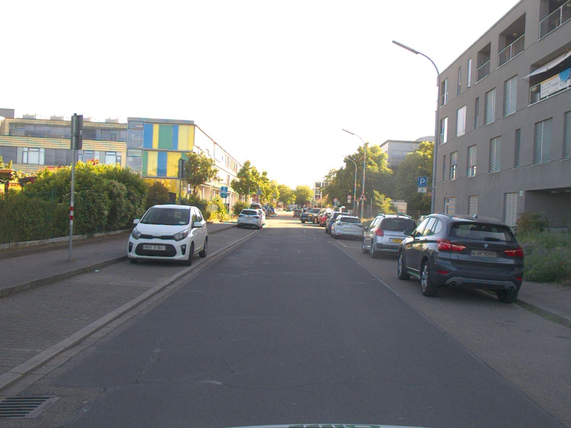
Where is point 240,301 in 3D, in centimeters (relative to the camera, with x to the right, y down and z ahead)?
(-77, 143, 984)

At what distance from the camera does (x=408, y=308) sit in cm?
973

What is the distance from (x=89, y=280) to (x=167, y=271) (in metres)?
2.39

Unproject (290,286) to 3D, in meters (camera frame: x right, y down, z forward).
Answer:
(0.11, 1.42, 11.71)

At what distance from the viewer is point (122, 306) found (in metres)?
8.98

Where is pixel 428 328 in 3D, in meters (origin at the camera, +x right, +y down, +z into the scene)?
(2.01, 1.54, 8.08)

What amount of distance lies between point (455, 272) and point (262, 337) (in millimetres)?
4857

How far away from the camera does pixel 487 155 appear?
42.9 m

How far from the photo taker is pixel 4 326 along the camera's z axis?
730 cm

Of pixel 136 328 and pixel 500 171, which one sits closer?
pixel 136 328

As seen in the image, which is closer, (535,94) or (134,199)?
(134,199)

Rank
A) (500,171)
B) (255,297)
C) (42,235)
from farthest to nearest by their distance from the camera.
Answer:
(500,171)
(42,235)
(255,297)

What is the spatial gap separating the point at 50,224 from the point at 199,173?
5244 cm

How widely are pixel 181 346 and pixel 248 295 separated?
13.3 feet

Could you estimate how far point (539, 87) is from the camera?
35674mm

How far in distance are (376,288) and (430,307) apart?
80.7 inches

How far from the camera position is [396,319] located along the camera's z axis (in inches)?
340

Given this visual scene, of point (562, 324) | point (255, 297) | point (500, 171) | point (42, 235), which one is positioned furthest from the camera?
point (500, 171)

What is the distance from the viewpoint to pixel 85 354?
6329 millimetres

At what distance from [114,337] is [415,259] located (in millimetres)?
7357

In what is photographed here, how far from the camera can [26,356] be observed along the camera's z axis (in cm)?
600

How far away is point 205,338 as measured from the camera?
7.11 metres
